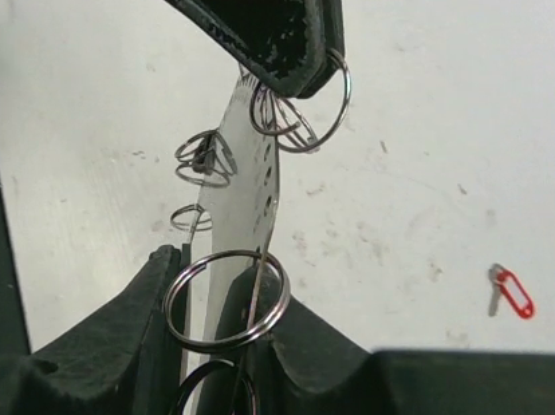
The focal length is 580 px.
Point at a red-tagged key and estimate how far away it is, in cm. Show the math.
Position in the image: (503, 277)
Endpoints: (494, 265), (531, 317)
Size in the image = √((531 − 494)² + (317 − 265)²) = 64 px
Physical size ≈ 5.9 cm
Distance = focal length × physical size / size in the image = 580 × 5.9 / 64 = 53.5 cm
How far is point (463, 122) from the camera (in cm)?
60.6
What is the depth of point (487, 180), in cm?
58.8
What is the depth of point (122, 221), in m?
0.45
